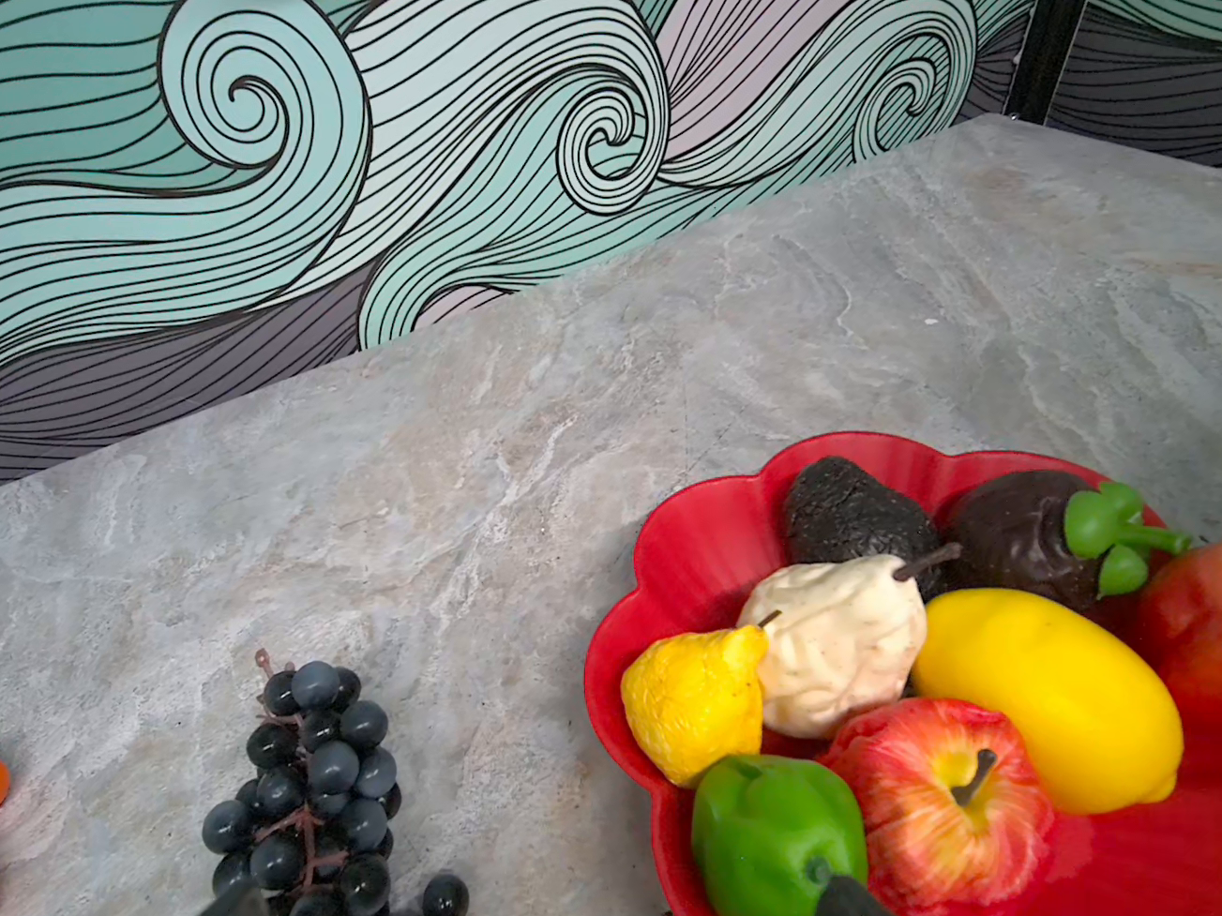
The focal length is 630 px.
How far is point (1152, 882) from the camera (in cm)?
21.0
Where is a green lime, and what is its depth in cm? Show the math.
Position in the image: (773, 841)
Endpoints: (692, 845), (867, 851)
Size in the image = sqrt((867 - 692)**2 + (851 - 845)**2) = 175 px
Actual size ~ 4.8 cm
Depth = focal length * actual size / size in the image = 630 * 4.8 / 175 = 17.3 cm
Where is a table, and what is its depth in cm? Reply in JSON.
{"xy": [528, 400], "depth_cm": 47.3}
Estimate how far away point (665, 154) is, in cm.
58.8
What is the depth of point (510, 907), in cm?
25.3
